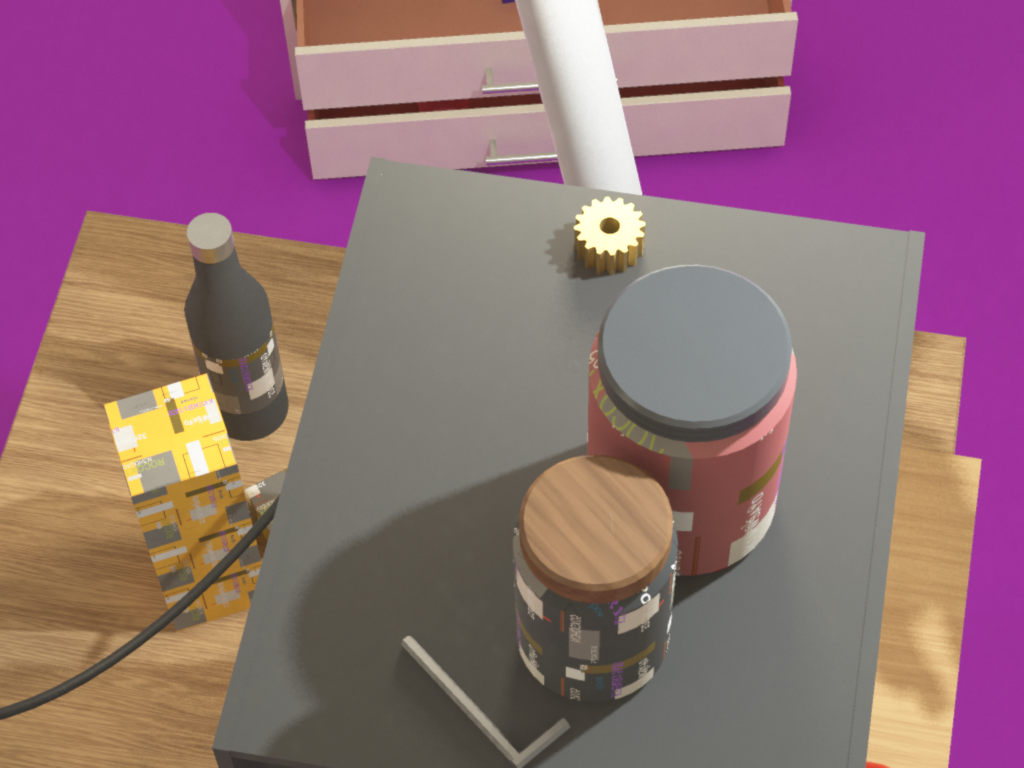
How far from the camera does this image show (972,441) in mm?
2667

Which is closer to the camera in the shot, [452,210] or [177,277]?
[452,210]

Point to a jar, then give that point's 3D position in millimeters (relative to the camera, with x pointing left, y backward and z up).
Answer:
[697,403], at (-73, -902, -8)

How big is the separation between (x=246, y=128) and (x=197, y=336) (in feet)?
4.43

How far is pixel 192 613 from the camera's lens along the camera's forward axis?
162.8 cm

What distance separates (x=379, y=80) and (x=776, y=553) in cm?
179.6

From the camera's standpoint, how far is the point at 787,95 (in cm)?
279.2

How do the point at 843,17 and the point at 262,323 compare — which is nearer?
the point at 262,323

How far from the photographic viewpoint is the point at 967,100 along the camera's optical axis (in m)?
2.93

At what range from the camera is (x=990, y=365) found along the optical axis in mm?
2721

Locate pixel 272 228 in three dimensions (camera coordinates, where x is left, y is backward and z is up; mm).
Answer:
(297, -2845, 193)

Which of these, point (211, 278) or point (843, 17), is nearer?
point (211, 278)

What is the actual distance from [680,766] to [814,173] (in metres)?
1.98

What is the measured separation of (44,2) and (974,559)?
1417 millimetres

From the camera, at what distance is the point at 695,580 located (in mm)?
1006

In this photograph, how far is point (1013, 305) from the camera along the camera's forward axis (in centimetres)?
276.4

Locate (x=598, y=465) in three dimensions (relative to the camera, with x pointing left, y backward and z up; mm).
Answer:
(-34, -913, -32)

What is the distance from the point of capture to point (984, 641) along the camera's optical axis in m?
2.53
